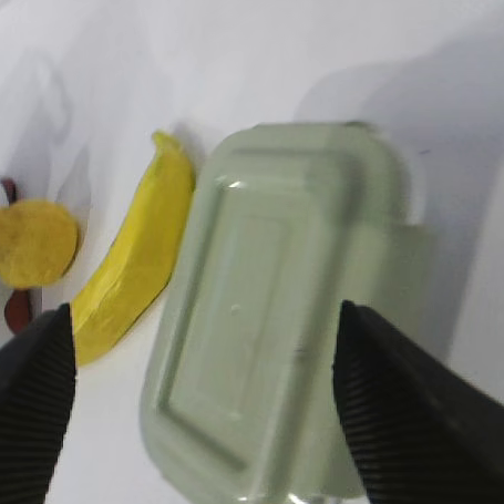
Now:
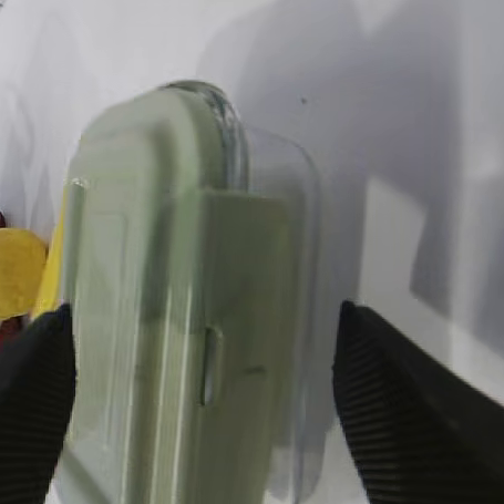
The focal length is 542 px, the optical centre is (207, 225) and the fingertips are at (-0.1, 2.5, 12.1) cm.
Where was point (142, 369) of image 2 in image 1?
[304, 353]
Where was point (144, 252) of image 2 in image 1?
[318, 258]
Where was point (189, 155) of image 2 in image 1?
[378, 188]
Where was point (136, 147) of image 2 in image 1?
[314, 171]
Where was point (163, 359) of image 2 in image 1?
[325, 349]
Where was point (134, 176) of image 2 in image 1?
[310, 194]
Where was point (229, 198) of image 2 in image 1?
[405, 228]
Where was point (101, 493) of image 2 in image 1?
[224, 449]
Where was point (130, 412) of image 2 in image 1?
[283, 386]
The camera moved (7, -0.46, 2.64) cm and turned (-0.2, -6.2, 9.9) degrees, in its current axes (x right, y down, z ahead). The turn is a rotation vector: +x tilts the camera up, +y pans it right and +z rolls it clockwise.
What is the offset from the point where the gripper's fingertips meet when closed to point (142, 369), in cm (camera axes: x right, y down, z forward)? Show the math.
Match in image 1: (304, 353)
Lens distortion: small
Corrected for the turn = (304, 353) rotated by (0.2, 6.2, -9.9) degrees = (387, 330)
Shift in x = 387 - 142 = 245 px
Pixels from centre = 387 - 207 = 180 px
Depth = (focal length · move right - pixels from centre · move ahead) / shift = (542 · 7 - 180 · 2.64) / 245 = (3794 - 475.2) / 245 = 3318.8 / 245 = 13.5 cm
Right of the camera = (x - centre x) · depth / focal length = (142 - 207) · 13.5 / 542 = -1.6 cm
Down from the camera = (y - centre y) · depth / focal length = (369 - 225) · 13.5 / 542 = 3.6 cm
Offset = (right, down, depth) - fingertips = (-1.6, 3.6, 13.5) - (-0.1, 2.5, 12.1) = (-1.5, 1.1, 1.4) cm
Would the fingertips close on that exact spot? maybe
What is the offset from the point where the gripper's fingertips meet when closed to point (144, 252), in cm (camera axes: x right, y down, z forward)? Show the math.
Match in image 1: (318, 258)
Lens distortion: small
Corrected for the turn = (318, 258) rotated by (0.2, 6.2, -9.9) degrees = (384, 232)
Shift in x = 384 - 144 = 240 px
Pixels from centre = 384 - 207 = 177 px
Depth = (focal length · move right - pixels from centre · move ahead) / shift = (542 · 7 - 177 · 2.64) / 240 = (3794 - 467.28) / 240 = 3326.72 / 240 = 13.9 cm
Right of the camera = (x - centre x) · depth / focal length = (144 - 207) · 13.9 / 542 = -1.6 cm
Down from the camera = (y - centre y) · depth / focal length = (252 - 225) · 13.9 / 542 = 0.7 cm
Offset = (right, down, depth) - fingertips = (-1.6, 0.7, 13.9) - (-0.1, 2.5, 12.1) = (-1.5, -1.8, 1.8) cm
Would the fingertips close on that exact spot? no
